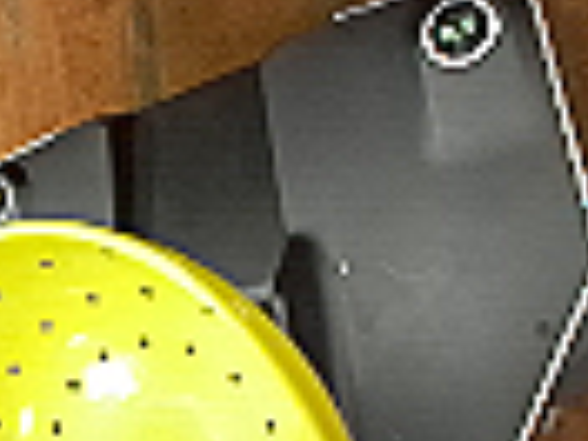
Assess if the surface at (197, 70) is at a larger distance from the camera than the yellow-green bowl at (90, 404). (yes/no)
Yes

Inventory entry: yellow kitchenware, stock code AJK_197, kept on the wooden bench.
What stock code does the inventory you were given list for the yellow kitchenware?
AJK_197

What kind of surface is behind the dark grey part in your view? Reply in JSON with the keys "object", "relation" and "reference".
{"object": "brown wood-like surface", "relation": "behind", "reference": "dark grey part"}

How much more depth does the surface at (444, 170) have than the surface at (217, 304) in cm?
33.3 centimetres

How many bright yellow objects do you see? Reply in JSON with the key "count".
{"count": 1}

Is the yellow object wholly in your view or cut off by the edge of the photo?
Cut off by the edge

